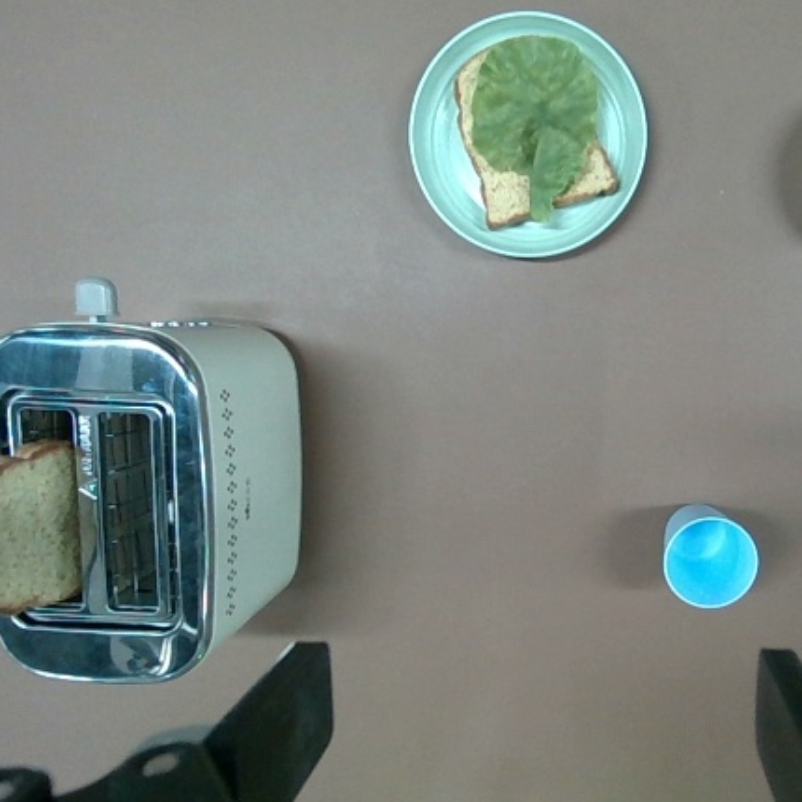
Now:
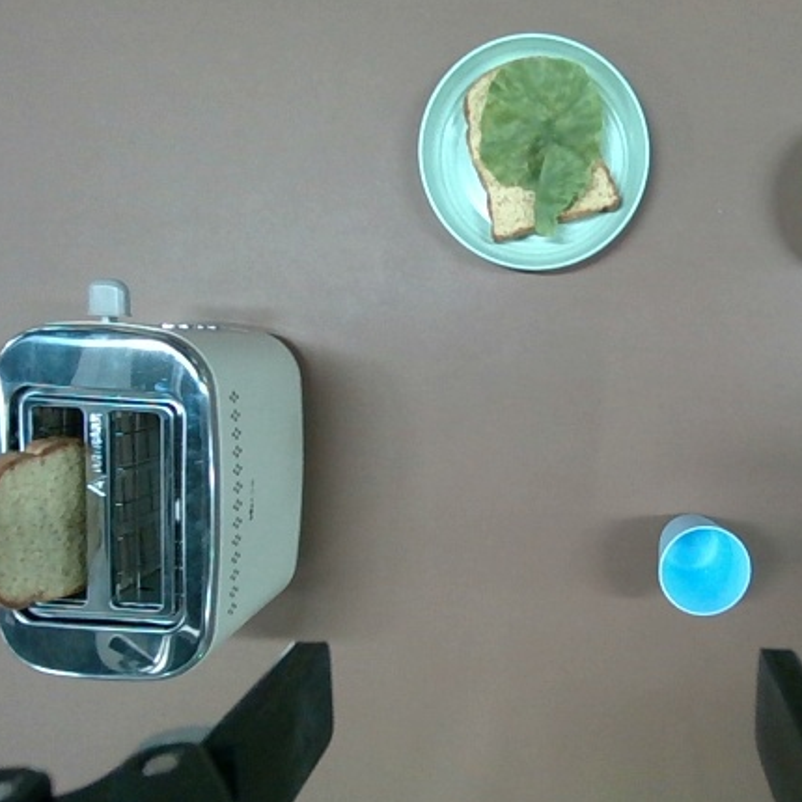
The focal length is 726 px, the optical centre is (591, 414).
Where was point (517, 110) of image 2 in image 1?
[509, 93]
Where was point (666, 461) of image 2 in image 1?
[671, 450]
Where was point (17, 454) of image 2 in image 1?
[7, 458]
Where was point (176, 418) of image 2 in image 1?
[165, 419]
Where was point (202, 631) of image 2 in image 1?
[200, 632]
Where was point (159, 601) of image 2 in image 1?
[156, 603]
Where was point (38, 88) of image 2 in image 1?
[21, 82]
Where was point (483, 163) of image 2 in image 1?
[476, 148]
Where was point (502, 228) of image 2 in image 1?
[497, 215]
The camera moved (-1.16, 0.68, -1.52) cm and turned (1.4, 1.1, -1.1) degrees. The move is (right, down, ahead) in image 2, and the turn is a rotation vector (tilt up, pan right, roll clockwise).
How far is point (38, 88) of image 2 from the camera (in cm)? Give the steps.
Match in image 1: (21, 82)
Lens distortion: small
Corrected for the turn = (21, 82) rotated by (-1.4, -1.1, 1.1) degrees = (11, 87)
Disparity in x = 11 − 38 = -27 px
Pixels from centre = 11 − 591 = -580 px
Depth = (focal length × move right − pixels from centre × move ahead) ÷ disparity = (726 × (-1.16) − (-580) × (-1.52)) ÷ (-27) = (-842.16 − 881.6) ÷ (-27) = -1723.76 ÷ (-27) = 63.8 cm
